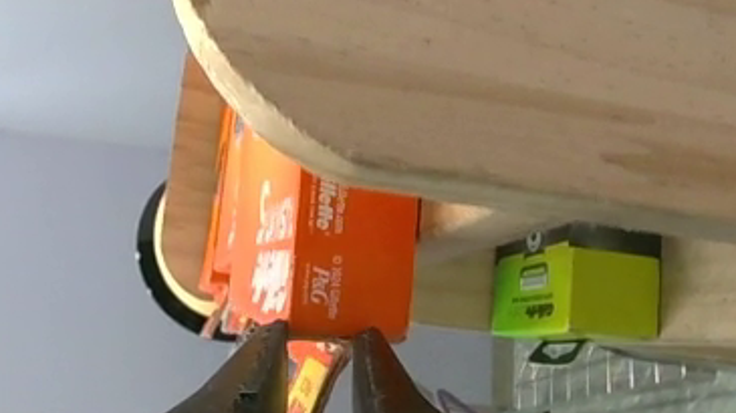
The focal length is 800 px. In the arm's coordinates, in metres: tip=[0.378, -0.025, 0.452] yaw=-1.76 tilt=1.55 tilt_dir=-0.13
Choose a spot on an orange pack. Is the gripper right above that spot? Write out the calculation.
Orange pack: pixel (321, 246)
Where the gripper would land: (320, 340)
Offset right in the picture ≈ 0.010 m
Offset up in the picture ≈ 0.014 m
Picture right, in the arm's axes = (cos(yaw), sin(yaw)) = (cos(-1.76), sin(-1.76)) = (-0.188, -0.982)
Picture up, in the arm's axes = (-sin(yaw), cos(yaw)) = (0.982, -0.188)
Move = offset right × picture right + offset up × picture up = 0.010 × (-0.188, -0.982) + 0.014 × (0.982, -0.188) = (0.012, -0.012) m
Target = tip + move = (0.378, -0.025) + (0.012, -0.012) = (0.390, -0.037) m
Length of the move = √(0.012² + (-0.012)²) = 0.017 m
Lined up (within 0.02 m)? 0.017 < 0.02, so yes
